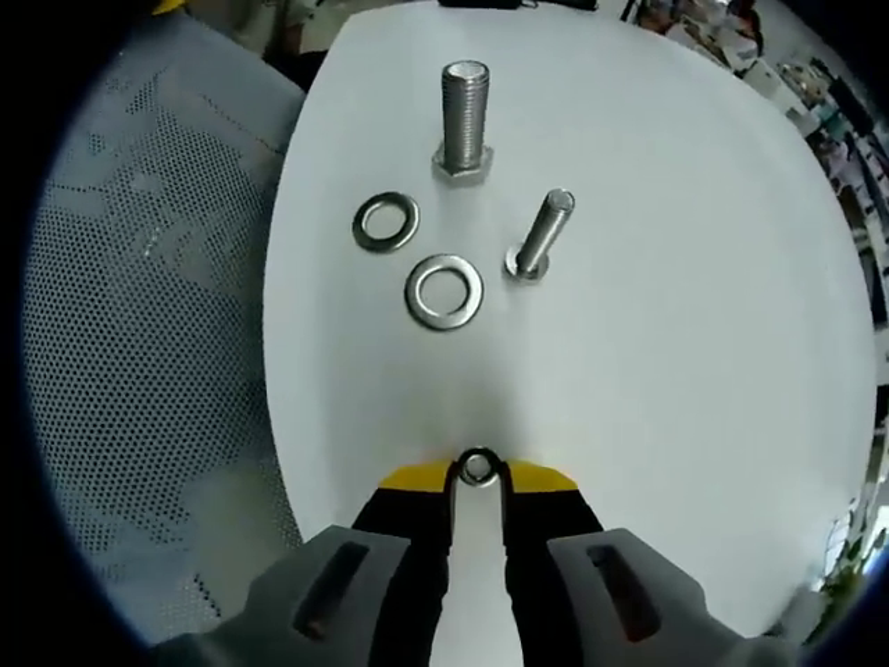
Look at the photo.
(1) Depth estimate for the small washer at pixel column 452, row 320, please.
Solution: 136 mm
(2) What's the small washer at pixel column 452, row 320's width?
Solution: 37 mm
